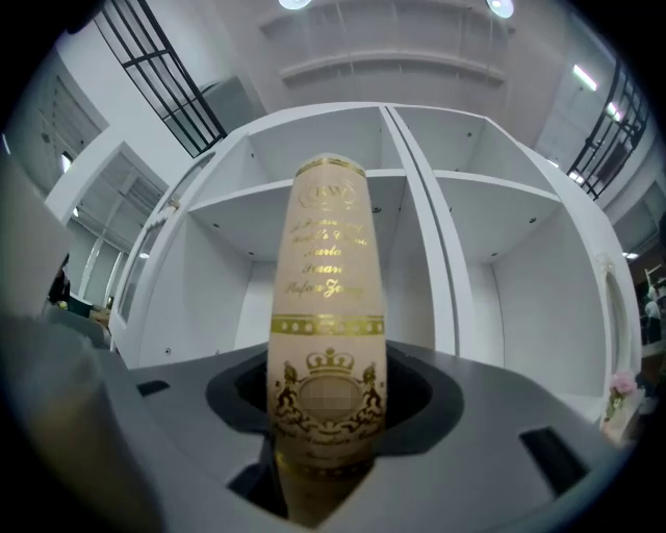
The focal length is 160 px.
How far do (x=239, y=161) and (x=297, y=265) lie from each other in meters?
0.48

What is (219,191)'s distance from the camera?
0.31m

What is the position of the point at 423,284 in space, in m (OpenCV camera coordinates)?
(0.078, 0.018, 0.125)

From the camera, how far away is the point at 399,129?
218 millimetres

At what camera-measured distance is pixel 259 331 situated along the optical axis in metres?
0.36

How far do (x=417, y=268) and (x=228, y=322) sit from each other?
43.2 centimetres

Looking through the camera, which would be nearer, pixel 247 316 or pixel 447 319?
pixel 447 319

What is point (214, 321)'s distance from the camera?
30.7 cm

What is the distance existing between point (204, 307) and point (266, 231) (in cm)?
22.1

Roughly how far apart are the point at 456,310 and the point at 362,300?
0.265ft

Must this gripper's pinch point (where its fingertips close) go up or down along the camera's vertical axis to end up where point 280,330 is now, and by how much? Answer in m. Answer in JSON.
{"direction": "up", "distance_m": 0.022}

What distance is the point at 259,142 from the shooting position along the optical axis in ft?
1.26

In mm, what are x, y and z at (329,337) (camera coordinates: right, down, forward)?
(-2, 31, 62)

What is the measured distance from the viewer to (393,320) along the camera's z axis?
0.25 meters

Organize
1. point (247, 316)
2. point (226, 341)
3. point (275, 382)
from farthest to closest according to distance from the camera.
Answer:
point (247, 316)
point (226, 341)
point (275, 382)

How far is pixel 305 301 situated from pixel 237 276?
40.7 centimetres

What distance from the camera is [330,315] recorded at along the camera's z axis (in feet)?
0.21

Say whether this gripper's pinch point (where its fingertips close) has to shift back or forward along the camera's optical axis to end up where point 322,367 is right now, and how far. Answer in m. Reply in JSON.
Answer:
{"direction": "back", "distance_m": 0.049}

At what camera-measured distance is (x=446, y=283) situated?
4.05 inches

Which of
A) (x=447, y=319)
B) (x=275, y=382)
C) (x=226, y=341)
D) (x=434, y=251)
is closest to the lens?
(x=275, y=382)

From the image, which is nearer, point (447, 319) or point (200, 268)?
point (447, 319)

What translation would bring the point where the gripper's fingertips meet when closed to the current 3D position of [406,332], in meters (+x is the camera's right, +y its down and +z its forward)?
(0.093, 0.028, 0.061)

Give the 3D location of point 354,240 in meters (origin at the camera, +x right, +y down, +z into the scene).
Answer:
(0.011, -0.012, 0.079)

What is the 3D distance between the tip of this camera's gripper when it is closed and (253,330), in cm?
35.0

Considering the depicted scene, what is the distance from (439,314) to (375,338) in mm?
61

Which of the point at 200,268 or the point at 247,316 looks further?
the point at 247,316

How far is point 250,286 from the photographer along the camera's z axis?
1.387 ft
